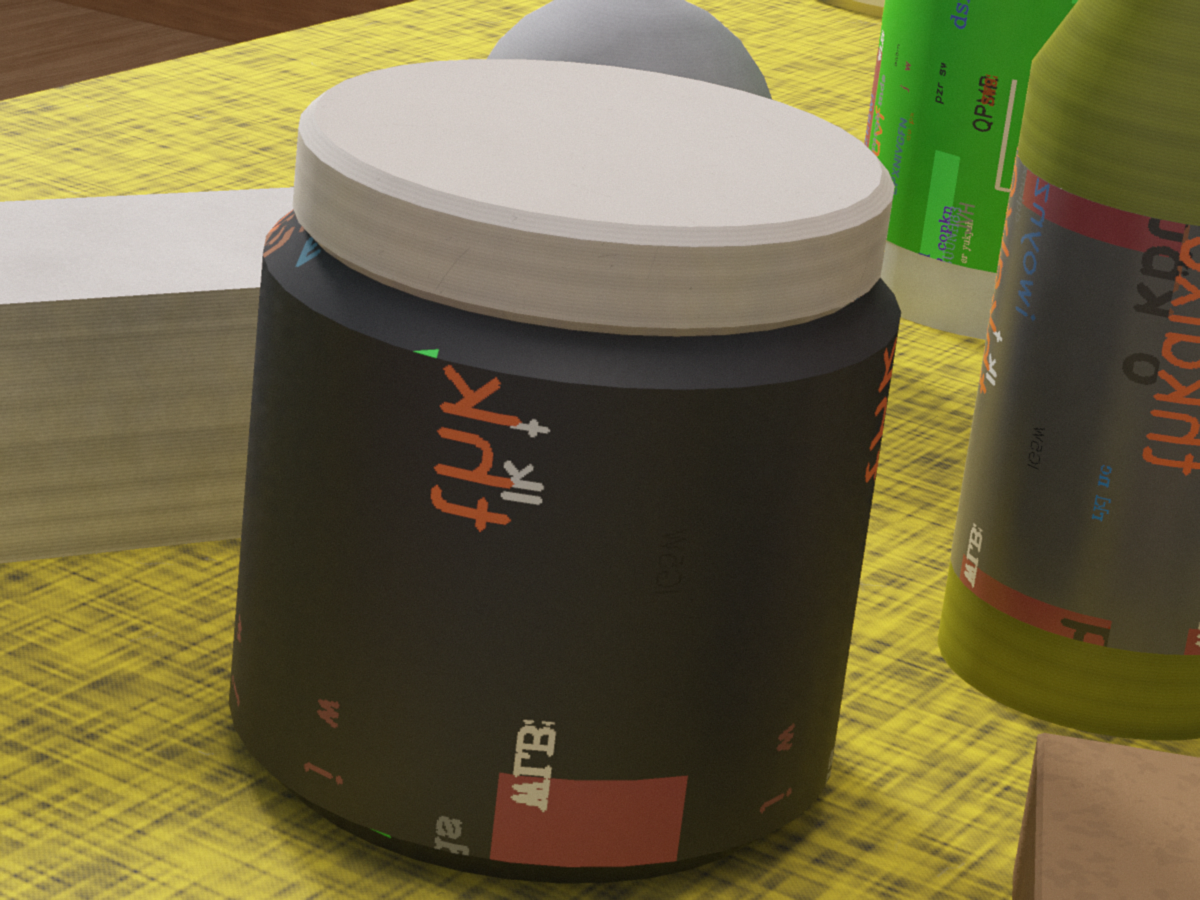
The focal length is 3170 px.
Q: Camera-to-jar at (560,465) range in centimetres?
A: 40.7 cm
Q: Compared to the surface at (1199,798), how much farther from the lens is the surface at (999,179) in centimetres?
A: 23.3 cm
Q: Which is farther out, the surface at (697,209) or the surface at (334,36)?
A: The surface at (334,36)
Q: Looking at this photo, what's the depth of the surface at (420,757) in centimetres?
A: 42.5 cm
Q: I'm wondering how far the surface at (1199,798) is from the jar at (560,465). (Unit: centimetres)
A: 10.0 cm
